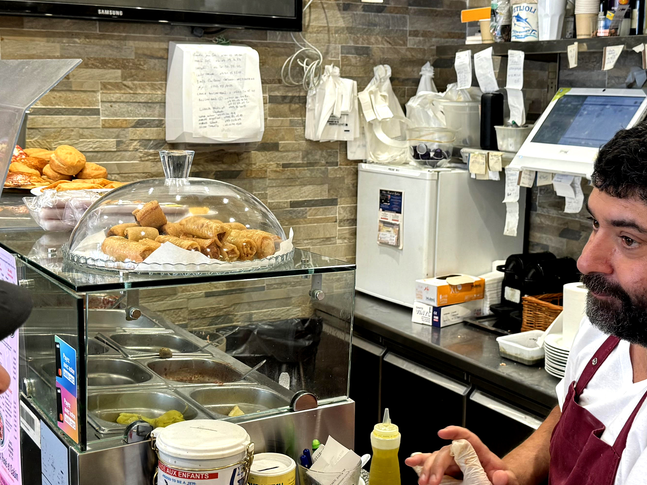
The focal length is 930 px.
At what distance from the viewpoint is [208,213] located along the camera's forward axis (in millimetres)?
2060

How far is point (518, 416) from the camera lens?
127 inches

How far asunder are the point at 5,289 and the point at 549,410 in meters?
2.37

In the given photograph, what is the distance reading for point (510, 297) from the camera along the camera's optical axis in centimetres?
389

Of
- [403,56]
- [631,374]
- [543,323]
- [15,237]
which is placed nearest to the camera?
[631,374]

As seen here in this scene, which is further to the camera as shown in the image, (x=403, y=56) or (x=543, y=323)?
(x=403, y=56)

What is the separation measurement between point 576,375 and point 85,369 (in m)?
0.94

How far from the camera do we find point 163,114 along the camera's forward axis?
13.4ft

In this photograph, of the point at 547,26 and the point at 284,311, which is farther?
the point at 547,26

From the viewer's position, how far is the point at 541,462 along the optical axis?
196 centimetres

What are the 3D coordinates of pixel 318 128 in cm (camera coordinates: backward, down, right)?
(-433, -53, -2)

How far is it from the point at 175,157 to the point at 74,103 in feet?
6.07

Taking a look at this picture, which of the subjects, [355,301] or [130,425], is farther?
[355,301]

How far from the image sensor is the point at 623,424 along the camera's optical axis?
1545mm

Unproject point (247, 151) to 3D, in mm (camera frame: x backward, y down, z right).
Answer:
(-4282, -418, -349)

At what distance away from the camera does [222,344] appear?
1.96m

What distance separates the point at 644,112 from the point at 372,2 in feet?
4.99

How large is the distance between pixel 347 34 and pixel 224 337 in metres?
2.79

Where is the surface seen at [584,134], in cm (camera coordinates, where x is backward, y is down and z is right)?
(-355, -41, 101)

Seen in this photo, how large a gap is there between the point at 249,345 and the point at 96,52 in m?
2.37

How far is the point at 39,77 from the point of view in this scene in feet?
8.23

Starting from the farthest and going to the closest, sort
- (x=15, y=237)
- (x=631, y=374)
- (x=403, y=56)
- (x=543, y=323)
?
1. (x=403, y=56)
2. (x=543, y=323)
3. (x=15, y=237)
4. (x=631, y=374)

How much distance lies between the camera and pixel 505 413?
129 inches
